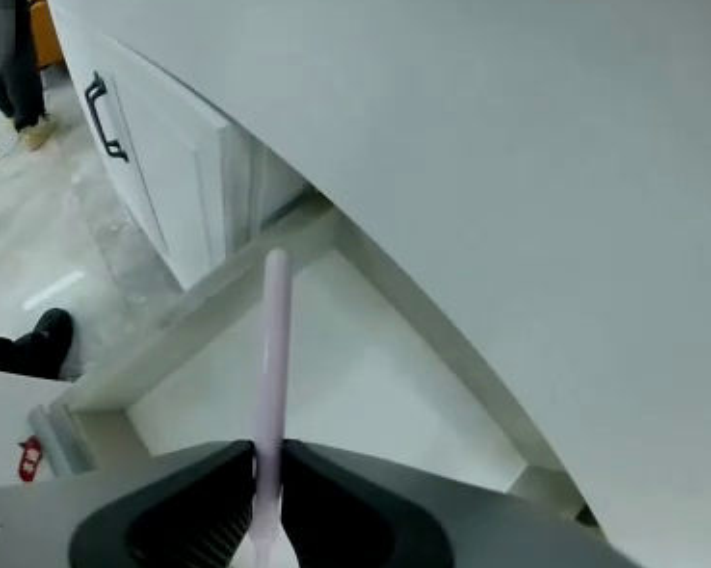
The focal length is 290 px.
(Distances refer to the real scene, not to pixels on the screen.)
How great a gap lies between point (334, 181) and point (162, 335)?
0.120 metres

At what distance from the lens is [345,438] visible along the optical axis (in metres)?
0.187

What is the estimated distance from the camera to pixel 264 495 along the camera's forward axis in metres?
0.090

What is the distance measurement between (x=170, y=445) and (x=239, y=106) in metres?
0.213

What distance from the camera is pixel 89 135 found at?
2.698ft

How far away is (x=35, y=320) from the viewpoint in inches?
19.81

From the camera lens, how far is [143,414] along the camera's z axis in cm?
15.7

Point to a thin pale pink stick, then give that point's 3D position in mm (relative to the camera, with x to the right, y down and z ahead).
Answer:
(274, 359), at (-29, 28, 103)

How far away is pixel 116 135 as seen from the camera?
28.7 centimetres

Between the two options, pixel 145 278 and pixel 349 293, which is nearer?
pixel 349 293

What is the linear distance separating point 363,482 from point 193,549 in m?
0.053

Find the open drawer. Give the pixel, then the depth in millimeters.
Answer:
(380, 395), 203 millimeters

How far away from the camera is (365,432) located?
0.191 m

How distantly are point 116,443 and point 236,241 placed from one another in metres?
0.162

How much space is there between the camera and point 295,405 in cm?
18.7

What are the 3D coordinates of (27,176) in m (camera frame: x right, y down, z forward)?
(-1.240, -0.475, 0.651)

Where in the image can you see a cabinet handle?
[99, 118]

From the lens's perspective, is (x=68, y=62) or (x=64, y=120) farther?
(x=64, y=120)

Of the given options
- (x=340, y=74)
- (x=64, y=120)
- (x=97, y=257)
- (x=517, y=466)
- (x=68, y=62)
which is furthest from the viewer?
(x=64, y=120)

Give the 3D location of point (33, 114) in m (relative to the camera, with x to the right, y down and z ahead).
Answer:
(-1.407, -0.859, 0.716)
